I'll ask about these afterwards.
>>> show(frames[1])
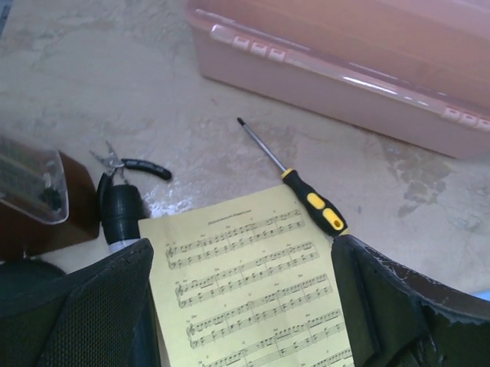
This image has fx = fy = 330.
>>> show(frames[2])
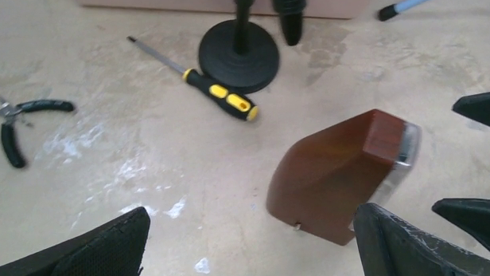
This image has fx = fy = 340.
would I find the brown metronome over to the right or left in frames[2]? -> Right
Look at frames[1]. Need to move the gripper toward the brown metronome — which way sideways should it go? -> Left
